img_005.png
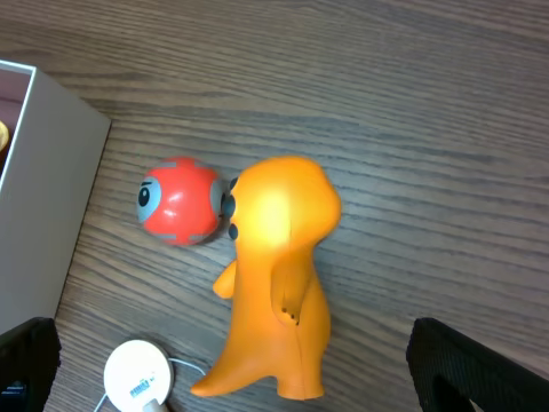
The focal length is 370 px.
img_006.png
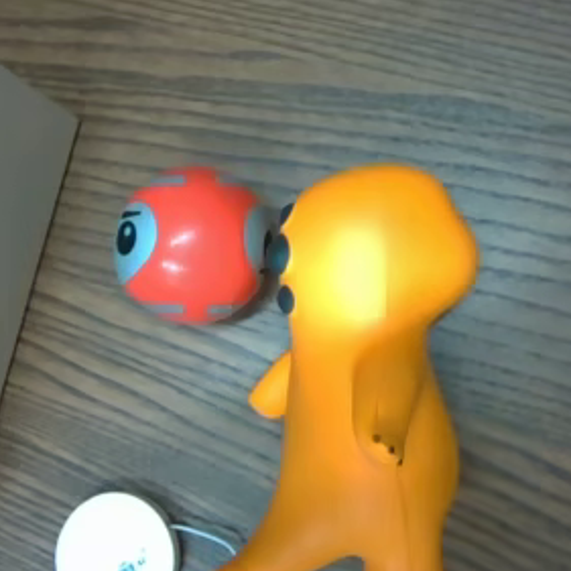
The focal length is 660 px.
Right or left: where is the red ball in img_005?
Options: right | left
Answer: left
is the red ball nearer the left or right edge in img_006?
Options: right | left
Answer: left
